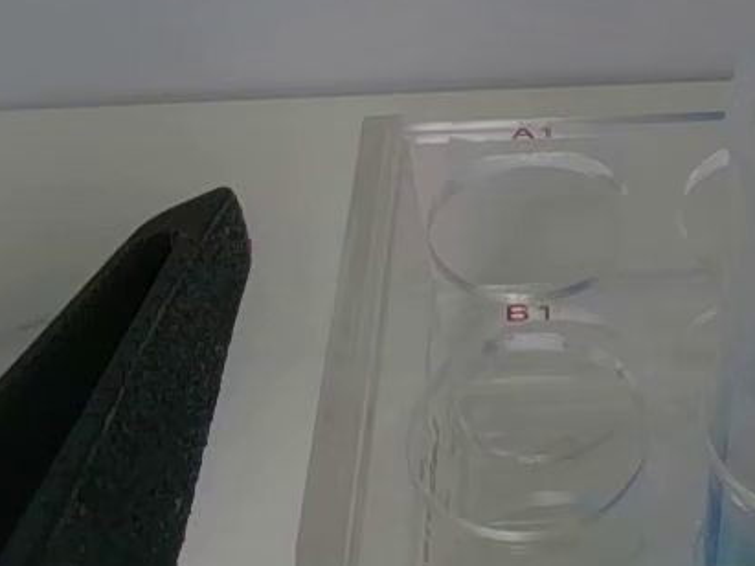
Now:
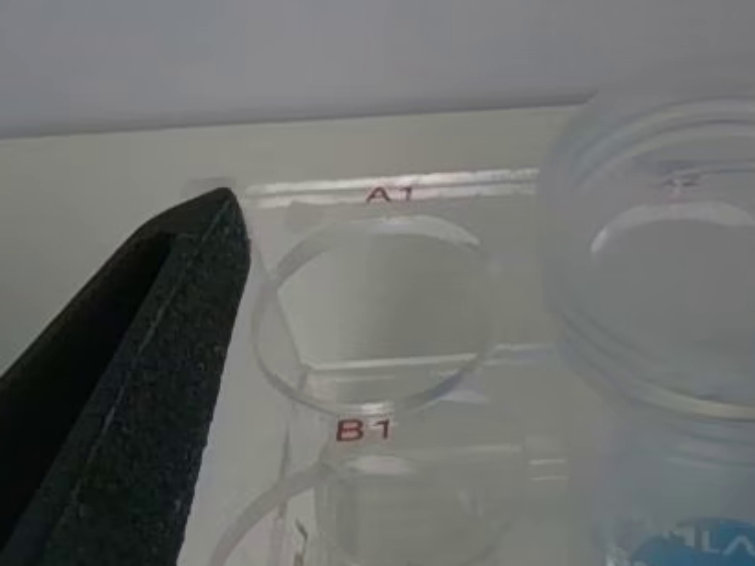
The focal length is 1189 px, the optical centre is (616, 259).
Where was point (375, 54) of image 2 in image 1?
[495, 15]
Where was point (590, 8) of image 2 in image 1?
out of view
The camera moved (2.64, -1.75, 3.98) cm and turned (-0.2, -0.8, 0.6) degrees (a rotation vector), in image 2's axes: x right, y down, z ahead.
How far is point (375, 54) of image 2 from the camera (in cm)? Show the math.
In image 1: (495, 15)
Lens distortion: small
Corrected for the turn = (495, 15) rotated by (0.2, 0.8, -0.6) degrees = (509, 12)
Shift in x = 509 − 375 = 134 px
Pixels from centre = 509 − 616 = -107 px
Depth = (focal length × move right − pixels from centre × move ahead) ÷ shift = (1189 × 2.64 − (-107) × 3.98) ÷ 134 = (3138.96 − (-425.86)) ÷ 134 = 3564.82 ÷ 134 = 26.6 cm
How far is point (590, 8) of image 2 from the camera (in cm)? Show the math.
In image 1: out of view, so can't triangulate
Depth by eye ≈ 26.0 cm
